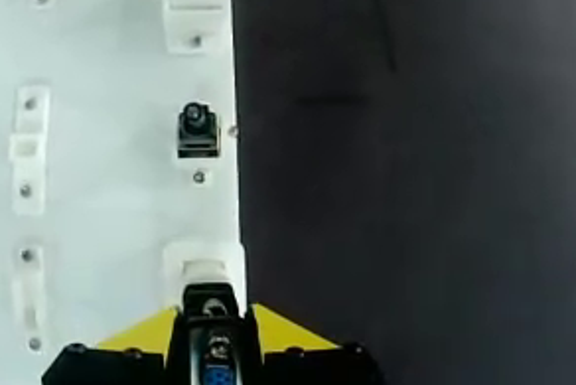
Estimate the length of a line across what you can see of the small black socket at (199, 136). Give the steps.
True size ≈ 2.1 cm
Edges: (199, 103), (199, 156)
Size in the image = 156 − 103 = 53 px
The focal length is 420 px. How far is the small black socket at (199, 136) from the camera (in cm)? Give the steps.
Depth = focal length × true size / size in the image = 420 × 2.1 / 53 = 16.6 cm
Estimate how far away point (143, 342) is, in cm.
8.6
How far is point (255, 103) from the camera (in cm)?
19.5
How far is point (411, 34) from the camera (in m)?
0.21
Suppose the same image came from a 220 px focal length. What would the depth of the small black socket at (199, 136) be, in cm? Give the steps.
Depth = focal length × true size / size in the image = 220 × 2.1 / 53 = 8.7 cm
